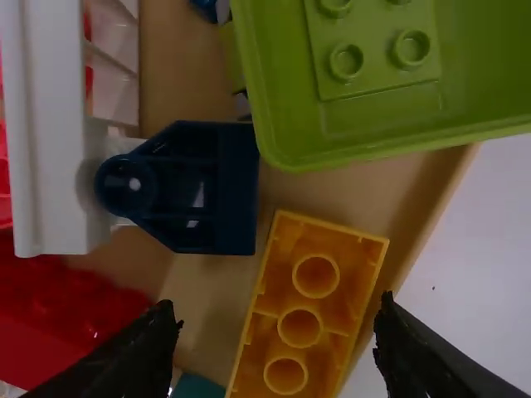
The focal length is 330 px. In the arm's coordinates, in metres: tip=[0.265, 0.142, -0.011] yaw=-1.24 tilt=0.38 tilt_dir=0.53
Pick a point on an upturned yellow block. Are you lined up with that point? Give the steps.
Upturned yellow block: at (300, 326)
Where the gripper would land: (274, 319)
Error right in the image ≈ 0.008 m
Error up in the image ≈ -0.003 m
Image right, in the arm's axes = (cos(yaw), sin(yaw)) = (cos(-1.24), sin(-1.24)) = (0.325, -0.946)
Image up, in the arm's axes = (-sin(yaw), cos(yaw)) = (0.946, 0.325)
Move = error right × image right + error up × image up = 0.008 × (0.325, -0.946) + (-0.003) × (0.946, 0.325) = (0.000, -0.009) m
Goal = tip + move = (0.265, 0.142) + (0.000, -0.009) = (0.265, 0.133) m
Distance to move = √(0.000² + (-0.009)²) = 0.009 m
Lined up (within 0.02 m)? 0.009 < 0.02, so yes
